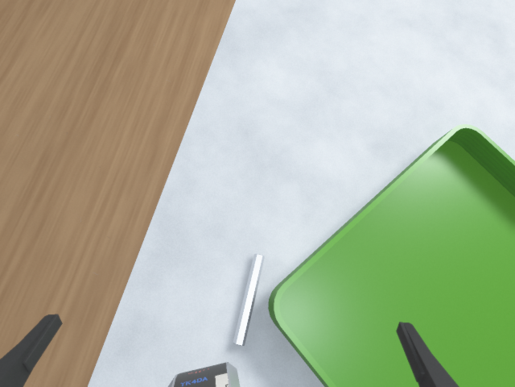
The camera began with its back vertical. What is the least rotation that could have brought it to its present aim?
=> 71 deg
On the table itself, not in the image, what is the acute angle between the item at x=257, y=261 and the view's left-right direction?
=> 77 deg
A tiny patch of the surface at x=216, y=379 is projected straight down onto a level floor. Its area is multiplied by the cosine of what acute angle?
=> 69 deg
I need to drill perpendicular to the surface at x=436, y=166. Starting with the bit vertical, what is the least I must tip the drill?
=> 0 deg
